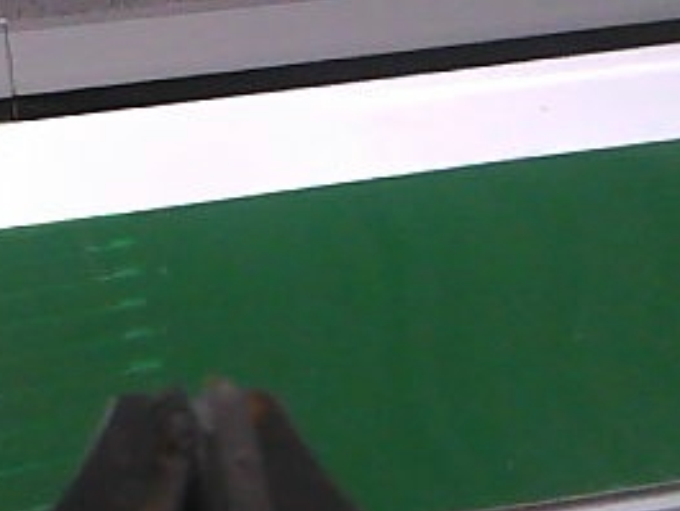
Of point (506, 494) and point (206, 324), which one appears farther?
point (206, 324)

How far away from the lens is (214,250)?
1.411 ft

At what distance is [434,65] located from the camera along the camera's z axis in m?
0.65

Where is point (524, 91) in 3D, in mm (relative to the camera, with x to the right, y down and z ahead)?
(90, -81, 633)

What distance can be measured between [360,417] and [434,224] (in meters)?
0.09

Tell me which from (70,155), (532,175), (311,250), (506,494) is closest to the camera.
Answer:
(506,494)

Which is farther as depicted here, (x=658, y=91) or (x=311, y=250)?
(x=658, y=91)

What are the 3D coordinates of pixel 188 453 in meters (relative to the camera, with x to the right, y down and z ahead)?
(-0.013, 0.017, 0.108)

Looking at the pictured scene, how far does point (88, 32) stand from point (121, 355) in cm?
24.4

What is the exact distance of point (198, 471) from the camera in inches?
4.27

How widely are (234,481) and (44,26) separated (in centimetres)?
50.8

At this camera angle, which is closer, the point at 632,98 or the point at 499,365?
the point at 499,365

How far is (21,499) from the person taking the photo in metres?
0.35

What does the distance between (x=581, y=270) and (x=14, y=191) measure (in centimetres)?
26.2

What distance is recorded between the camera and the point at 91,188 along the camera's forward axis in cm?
56.2

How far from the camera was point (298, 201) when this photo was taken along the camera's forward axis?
0.45m

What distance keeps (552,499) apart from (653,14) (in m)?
0.37

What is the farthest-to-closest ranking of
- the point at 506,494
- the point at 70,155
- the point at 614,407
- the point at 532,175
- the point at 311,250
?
the point at 70,155 > the point at 532,175 > the point at 311,250 > the point at 614,407 > the point at 506,494

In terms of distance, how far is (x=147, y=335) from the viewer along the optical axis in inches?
15.67

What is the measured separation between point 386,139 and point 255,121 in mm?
64

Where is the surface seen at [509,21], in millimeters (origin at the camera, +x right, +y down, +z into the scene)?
(85, -118, 644)

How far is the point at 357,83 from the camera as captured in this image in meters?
0.64

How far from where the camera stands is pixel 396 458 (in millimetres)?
365
